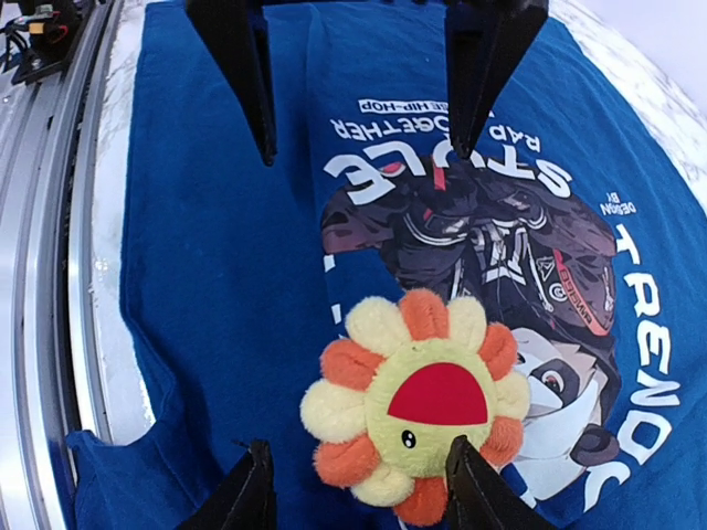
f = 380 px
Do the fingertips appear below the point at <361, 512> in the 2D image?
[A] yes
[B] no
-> [B] no
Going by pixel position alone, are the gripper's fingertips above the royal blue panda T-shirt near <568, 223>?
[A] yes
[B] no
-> [B] no
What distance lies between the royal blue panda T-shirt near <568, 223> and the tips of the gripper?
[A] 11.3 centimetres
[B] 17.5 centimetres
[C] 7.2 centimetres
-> [B] 17.5 centimetres
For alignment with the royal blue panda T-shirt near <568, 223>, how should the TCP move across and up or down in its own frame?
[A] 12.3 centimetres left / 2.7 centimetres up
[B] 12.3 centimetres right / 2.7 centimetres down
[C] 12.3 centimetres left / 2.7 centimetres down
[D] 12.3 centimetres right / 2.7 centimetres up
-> [D] 12.3 centimetres right / 2.7 centimetres up
